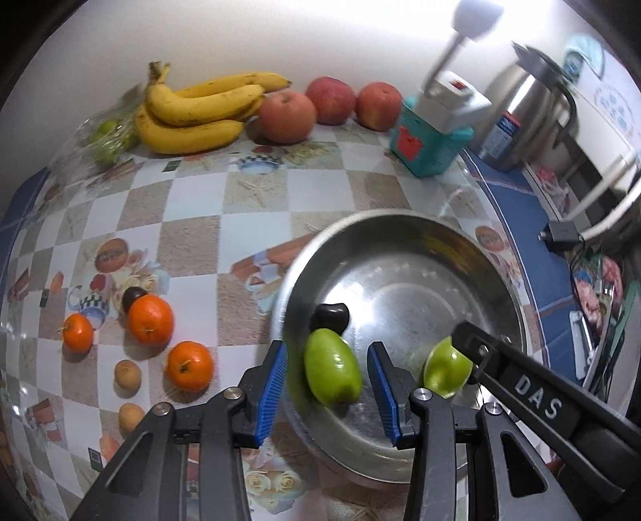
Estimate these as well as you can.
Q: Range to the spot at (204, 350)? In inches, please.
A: 6.1 inches
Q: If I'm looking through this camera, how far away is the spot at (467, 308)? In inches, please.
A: 8.6 inches
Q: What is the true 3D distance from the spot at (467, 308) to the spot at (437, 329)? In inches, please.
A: 1.8 inches
